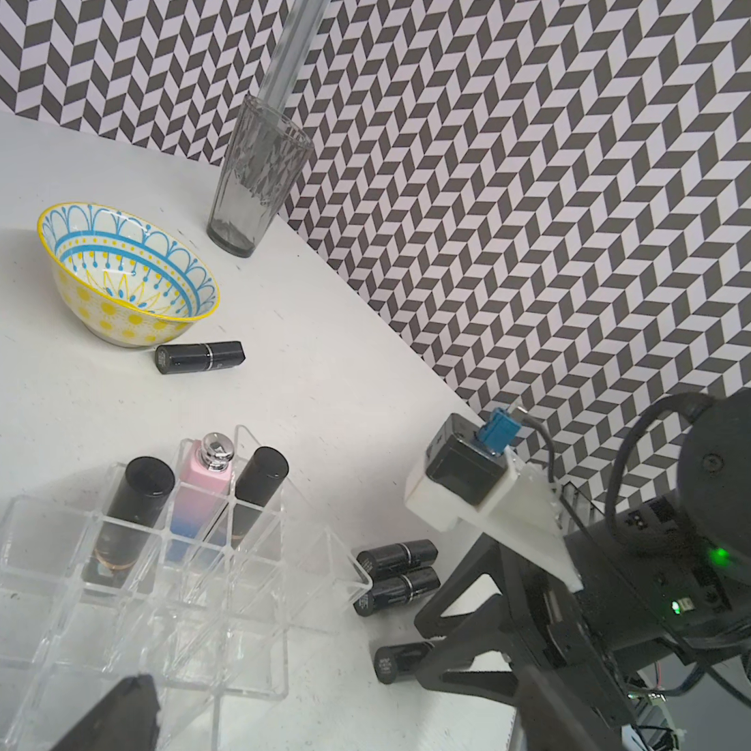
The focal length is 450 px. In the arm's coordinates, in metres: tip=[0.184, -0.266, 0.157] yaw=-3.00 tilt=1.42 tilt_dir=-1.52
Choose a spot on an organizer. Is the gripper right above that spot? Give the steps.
Organizer: at (20, 588)
Going straight down, the gripper lands: below the image
Error right in the image ≈ -0.075 m
Error up in the image ≈ 0.079 m
Image right, in the arm's axes = (cos(yaw), sin(yaw)) = (cos(-3.00), sin(-3.00)) = (-0.990, -0.141)
Image up, in the arm's axes = (-sin(yaw), cos(yaw)) = (0.141, -0.990)
Move = error right × image right + error up × image up = -0.075 × (-0.990, -0.141) + 0.079 × (0.141, -0.990) = (0.085, -0.068) m
New position = tip + move = (0.184, -0.266) + (0.085, -0.068) = (0.269, -0.334) m
Length of the move = √(0.085² + (-0.068)²) = 0.109 m
Lined up (within 0.02 m)? 0.109 ≥ 0.02, so no
